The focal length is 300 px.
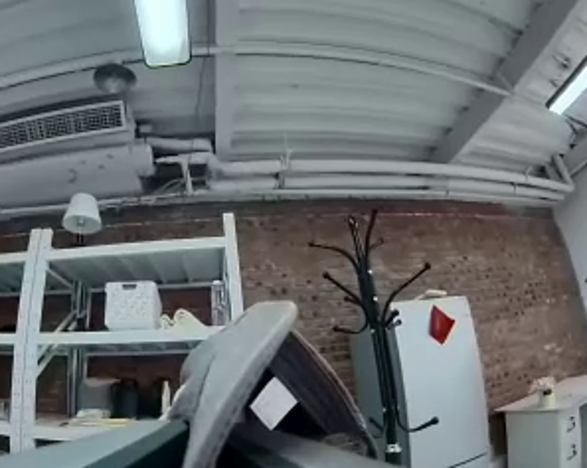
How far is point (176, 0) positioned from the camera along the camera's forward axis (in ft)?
3.099

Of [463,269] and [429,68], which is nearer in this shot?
[429,68]

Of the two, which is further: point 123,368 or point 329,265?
point 329,265

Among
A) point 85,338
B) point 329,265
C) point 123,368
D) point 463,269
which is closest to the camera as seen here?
point 85,338

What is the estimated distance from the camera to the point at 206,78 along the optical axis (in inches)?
66.47

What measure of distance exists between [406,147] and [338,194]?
0.764 m

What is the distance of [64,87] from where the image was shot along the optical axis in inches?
55.17

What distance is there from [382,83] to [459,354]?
1.699 metres

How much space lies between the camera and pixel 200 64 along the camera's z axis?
5.252 feet

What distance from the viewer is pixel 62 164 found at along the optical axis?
151.4 centimetres

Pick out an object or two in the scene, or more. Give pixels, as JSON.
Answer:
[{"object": "brim", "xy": [224, 403]}]

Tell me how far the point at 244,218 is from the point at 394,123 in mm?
1391

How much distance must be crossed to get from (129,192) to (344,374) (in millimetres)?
1952

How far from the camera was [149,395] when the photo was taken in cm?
131.1

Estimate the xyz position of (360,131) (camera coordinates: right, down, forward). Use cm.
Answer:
(54.4, -80.2, 241.5)

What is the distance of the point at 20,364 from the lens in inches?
33.40

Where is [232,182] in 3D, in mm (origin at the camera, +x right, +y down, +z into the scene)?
(-404, -357, 2017)

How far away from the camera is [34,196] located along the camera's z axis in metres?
1.647
